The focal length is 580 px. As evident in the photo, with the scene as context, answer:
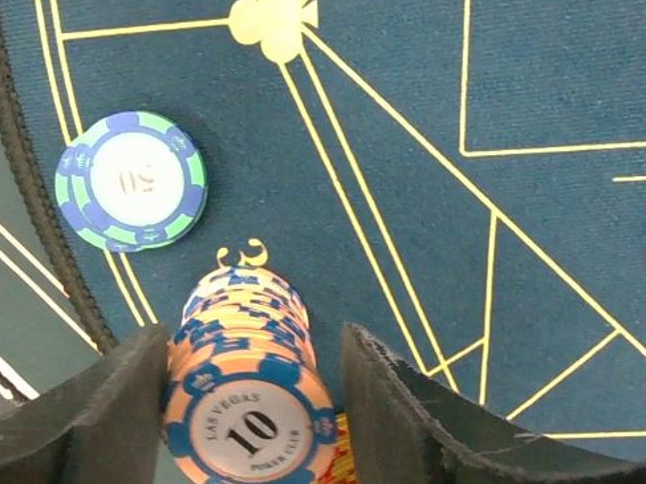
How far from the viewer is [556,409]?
0.209 meters

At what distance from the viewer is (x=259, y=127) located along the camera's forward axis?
17.6 cm

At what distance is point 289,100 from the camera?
174 millimetres

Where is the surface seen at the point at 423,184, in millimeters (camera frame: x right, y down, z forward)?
(30, -17, 183)

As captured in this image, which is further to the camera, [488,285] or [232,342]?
[488,285]

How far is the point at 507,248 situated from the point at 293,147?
7.5 cm

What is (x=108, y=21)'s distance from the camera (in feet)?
0.542

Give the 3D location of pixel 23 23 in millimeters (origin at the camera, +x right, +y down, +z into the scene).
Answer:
(-89, -65, 164)

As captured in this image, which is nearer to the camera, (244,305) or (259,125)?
(244,305)

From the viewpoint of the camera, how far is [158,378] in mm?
120

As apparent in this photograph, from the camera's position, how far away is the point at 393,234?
0.188 metres

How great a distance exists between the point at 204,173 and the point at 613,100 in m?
0.120

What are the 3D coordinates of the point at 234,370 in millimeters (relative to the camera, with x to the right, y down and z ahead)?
(-20, 28, 125)

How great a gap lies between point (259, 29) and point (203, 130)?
0.110 feet

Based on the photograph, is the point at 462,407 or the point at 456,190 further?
the point at 456,190

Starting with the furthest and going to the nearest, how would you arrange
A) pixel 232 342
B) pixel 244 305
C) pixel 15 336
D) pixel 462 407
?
1. pixel 15 336
2. pixel 244 305
3. pixel 232 342
4. pixel 462 407

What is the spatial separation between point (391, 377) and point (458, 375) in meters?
0.107

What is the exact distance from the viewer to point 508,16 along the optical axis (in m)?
0.170

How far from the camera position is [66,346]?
7.88 inches

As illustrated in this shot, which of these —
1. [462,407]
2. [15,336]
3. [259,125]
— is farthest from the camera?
[15,336]

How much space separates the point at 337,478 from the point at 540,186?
11.0 cm

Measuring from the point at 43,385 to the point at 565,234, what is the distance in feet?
0.624

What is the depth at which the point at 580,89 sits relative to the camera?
176 mm
